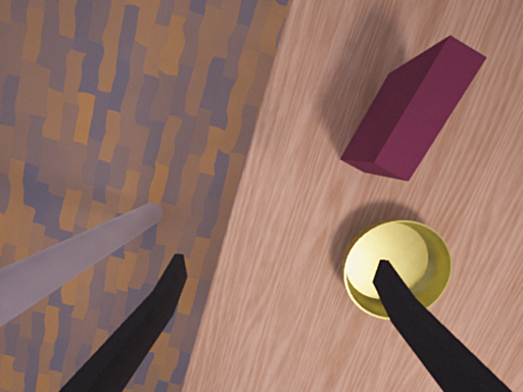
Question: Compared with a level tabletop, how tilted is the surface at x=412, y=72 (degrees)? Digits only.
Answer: 90

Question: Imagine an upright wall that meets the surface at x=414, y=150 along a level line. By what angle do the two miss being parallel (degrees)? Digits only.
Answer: 90

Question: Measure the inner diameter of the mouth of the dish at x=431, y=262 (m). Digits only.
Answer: 0.108

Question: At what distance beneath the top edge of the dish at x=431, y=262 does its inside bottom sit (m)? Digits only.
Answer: 0.024

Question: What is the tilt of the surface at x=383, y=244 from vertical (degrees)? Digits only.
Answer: 90

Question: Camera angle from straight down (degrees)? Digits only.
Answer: 10

